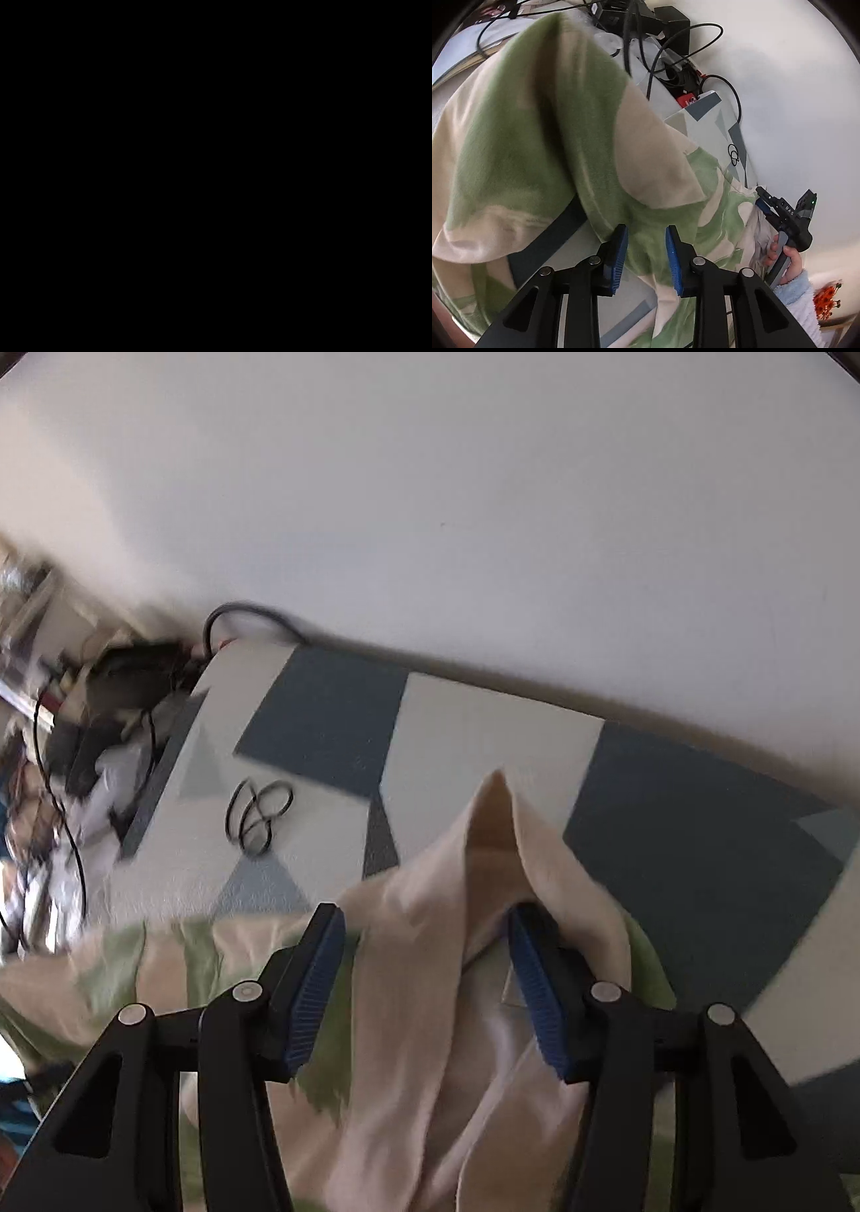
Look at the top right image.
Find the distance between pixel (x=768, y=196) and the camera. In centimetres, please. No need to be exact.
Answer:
27 centimetres
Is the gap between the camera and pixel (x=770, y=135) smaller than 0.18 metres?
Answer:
no
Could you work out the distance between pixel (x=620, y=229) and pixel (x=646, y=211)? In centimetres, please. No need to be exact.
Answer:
3 centimetres
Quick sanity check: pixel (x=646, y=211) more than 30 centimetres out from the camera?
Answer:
no
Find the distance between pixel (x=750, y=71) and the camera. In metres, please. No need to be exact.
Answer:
0.25 metres
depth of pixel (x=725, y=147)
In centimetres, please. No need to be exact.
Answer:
28 centimetres
